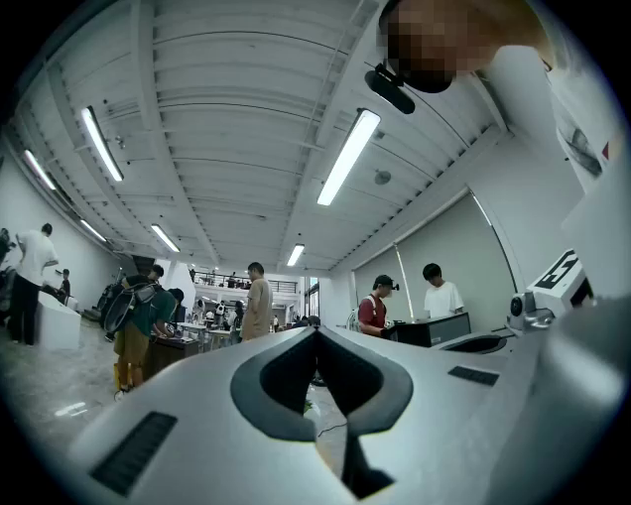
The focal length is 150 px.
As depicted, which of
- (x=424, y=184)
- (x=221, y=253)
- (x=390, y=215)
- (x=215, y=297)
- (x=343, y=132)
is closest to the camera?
(x=343, y=132)

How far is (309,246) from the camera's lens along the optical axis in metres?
3.70

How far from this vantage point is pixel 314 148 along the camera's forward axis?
1.35m

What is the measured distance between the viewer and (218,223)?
273.1 cm

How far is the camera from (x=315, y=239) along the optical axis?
3420 millimetres

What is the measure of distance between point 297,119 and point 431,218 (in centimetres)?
253.6

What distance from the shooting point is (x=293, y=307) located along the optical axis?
596.7 centimetres

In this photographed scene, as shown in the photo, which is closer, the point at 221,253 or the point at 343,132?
the point at 343,132

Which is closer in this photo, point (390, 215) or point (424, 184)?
point (424, 184)

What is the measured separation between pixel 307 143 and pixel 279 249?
282.7cm

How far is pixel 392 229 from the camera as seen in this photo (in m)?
2.87

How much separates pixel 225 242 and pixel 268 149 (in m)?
2.70

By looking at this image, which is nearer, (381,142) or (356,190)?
(381,142)

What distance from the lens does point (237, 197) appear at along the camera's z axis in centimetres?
218.5

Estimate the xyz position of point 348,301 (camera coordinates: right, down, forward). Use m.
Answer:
(0.932, 1.368, 4.055)

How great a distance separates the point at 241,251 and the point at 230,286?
2.63m

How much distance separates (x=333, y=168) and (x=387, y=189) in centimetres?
122.5

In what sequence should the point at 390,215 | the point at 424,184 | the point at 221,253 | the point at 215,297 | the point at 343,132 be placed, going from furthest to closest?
the point at 215,297 → the point at 221,253 → the point at 390,215 → the point at 424,184 → the point at 343,132

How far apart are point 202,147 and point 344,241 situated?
10.459ft

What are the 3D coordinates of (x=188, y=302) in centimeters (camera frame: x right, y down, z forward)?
(-479.9, 186.5, 450.5)

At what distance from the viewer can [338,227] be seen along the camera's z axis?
304.7 centimetres

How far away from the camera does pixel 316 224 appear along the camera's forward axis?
2934mm

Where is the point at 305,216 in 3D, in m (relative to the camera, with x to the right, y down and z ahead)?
(-0.190, -0.653, 2.695)
